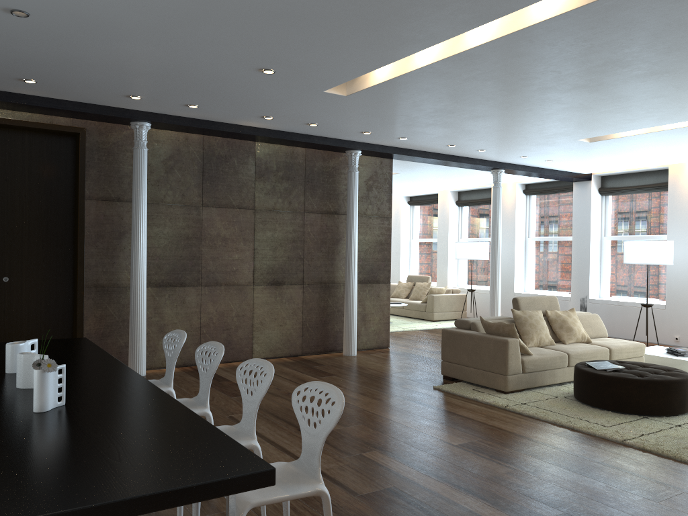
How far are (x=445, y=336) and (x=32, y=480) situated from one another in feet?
18.0

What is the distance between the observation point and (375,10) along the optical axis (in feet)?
12.4

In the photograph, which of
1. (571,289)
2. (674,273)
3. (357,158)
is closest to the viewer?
(357,158)

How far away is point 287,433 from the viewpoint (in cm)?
477

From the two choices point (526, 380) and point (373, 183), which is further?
point (373, 183)

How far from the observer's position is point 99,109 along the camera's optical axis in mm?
6400

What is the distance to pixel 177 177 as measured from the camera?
731 centimetres

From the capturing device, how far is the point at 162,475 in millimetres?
1899

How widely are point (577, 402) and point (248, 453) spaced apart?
466 centimetres

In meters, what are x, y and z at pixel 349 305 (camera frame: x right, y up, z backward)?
(0.08, -0.67, -8.40)

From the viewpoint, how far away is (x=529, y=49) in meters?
4.45

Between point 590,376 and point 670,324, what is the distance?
5246 mm

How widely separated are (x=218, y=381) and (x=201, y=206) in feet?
7.31

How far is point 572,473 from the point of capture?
3.99m

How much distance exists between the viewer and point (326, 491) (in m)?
2.57

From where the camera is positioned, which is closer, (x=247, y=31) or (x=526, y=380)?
(x=247, y=31)

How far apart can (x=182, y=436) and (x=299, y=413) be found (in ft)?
2.23

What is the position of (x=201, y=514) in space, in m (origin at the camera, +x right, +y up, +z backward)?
(-0.78, -1.41, -3.27)

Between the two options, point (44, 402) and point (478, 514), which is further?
point (478, 514)

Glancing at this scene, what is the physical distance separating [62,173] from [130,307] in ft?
5.64

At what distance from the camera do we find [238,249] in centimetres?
776

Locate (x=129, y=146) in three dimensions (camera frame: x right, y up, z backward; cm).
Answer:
(-252, 131, -699)

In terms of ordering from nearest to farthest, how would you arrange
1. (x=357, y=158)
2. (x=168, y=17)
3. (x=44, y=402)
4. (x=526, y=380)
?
(x=44, y=402)
(x=168, y=17)
(x=526, y=380)
(x=357, y=158)
